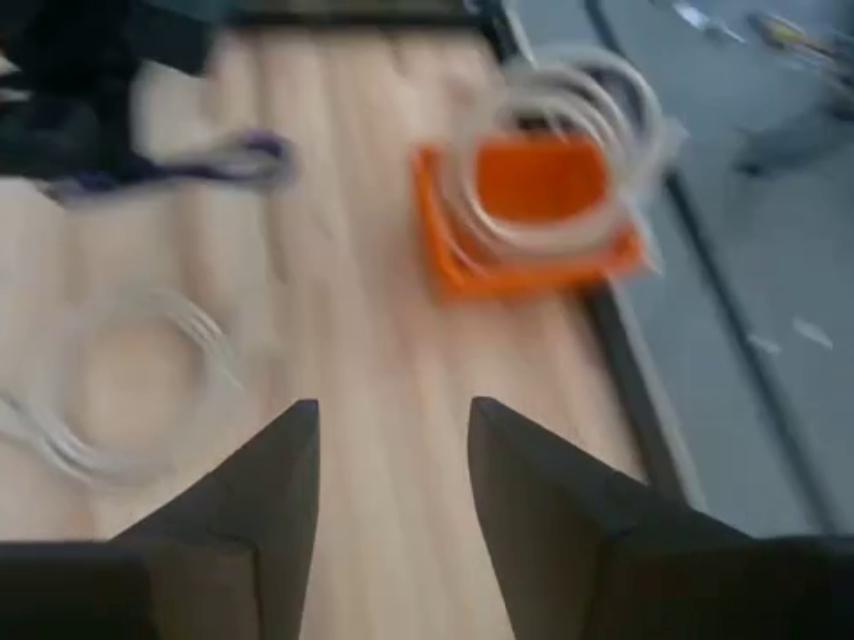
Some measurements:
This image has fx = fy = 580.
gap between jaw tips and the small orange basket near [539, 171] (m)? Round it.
0.42
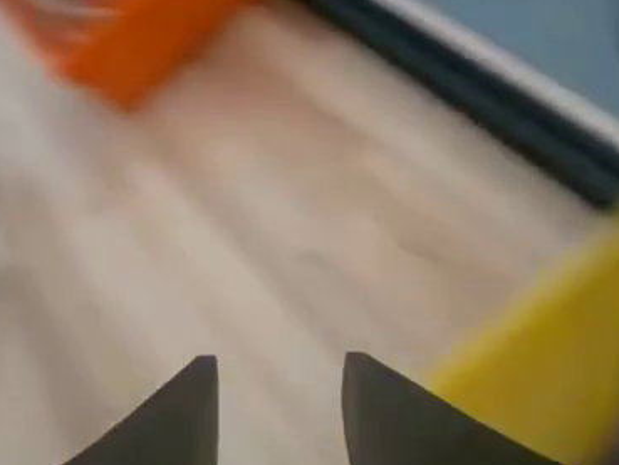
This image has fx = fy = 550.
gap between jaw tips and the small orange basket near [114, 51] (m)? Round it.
0.27
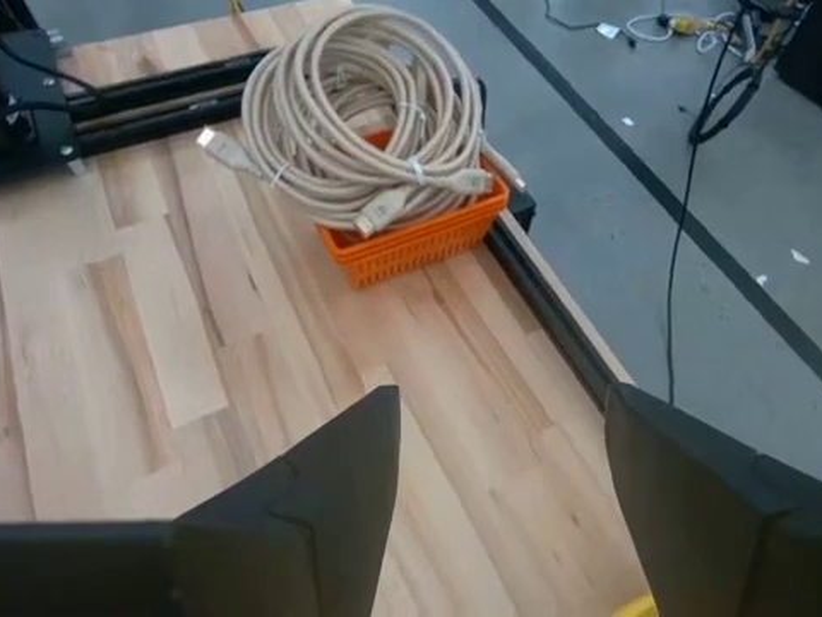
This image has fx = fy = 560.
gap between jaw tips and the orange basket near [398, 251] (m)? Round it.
0.35
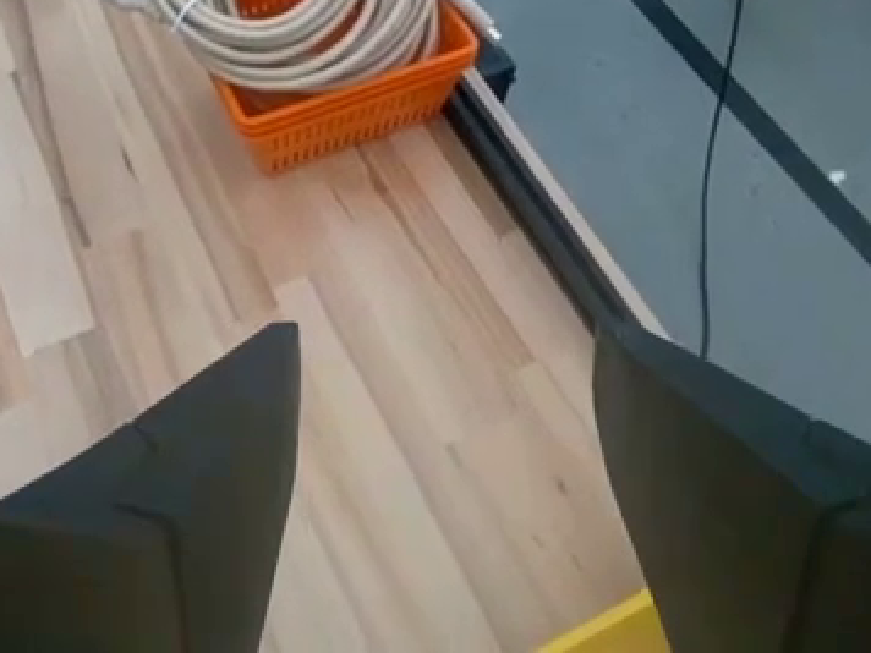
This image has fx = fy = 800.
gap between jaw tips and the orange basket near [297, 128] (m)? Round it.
0.36
